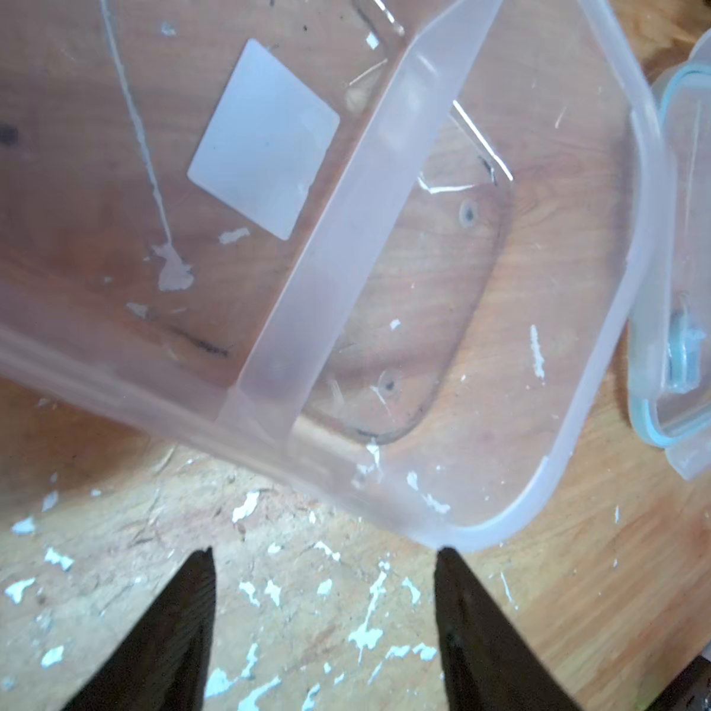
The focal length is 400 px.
I need the approach-axis distance from the fingertips to the lid at pixel (698, 302). In mm, please.
192mm
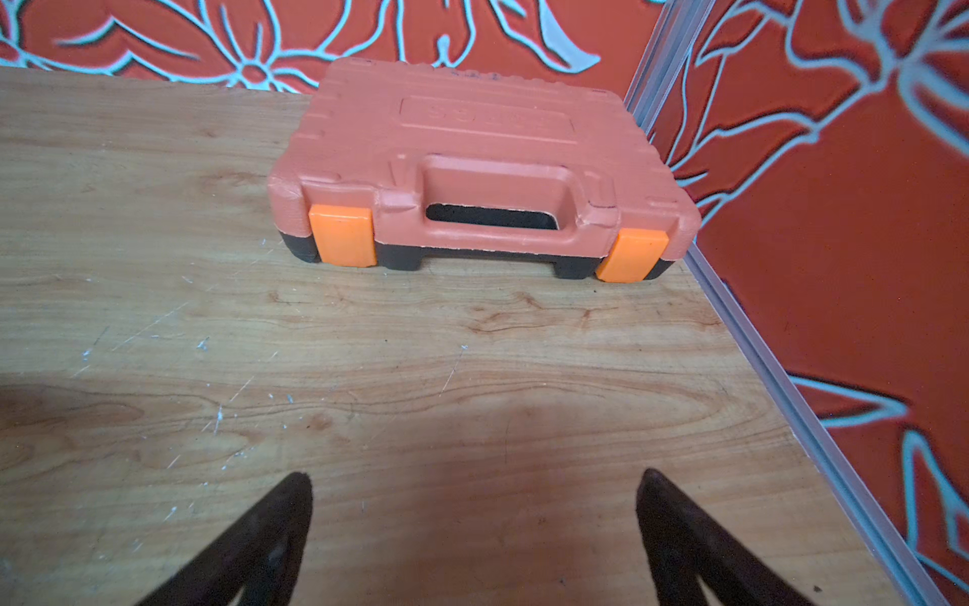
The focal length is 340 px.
I need the approach-axis distance from the fingertips to the orange tool case at pixel (429, 160). In mm, please.
174mm
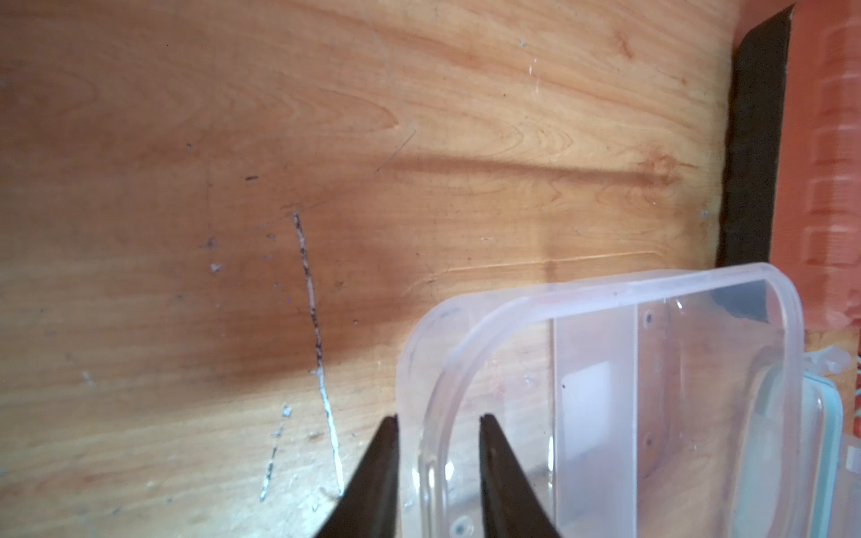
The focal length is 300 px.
I need the approach-axis distance from the fingertips to the lid at pixel (617, 396). In mm, please.
61mm
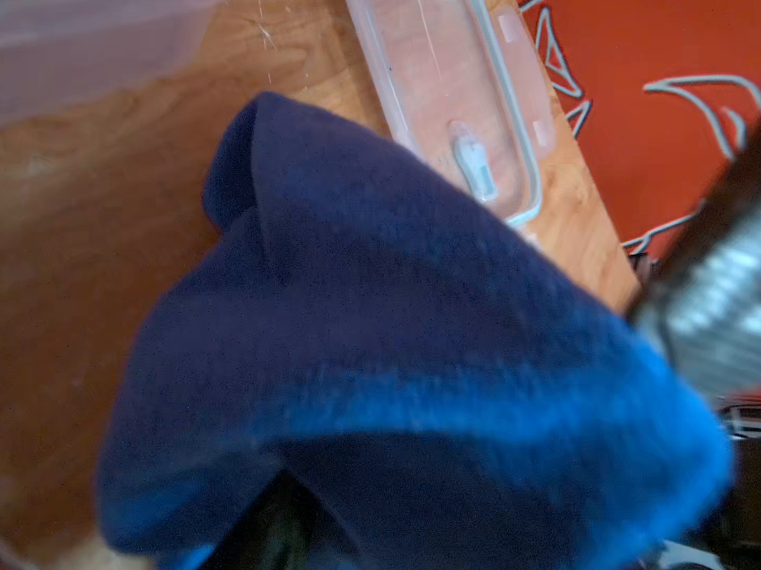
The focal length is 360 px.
I need the approach-axis distance from the fingertips to the lid at pixel (416, 3). In mm, please.
242mm
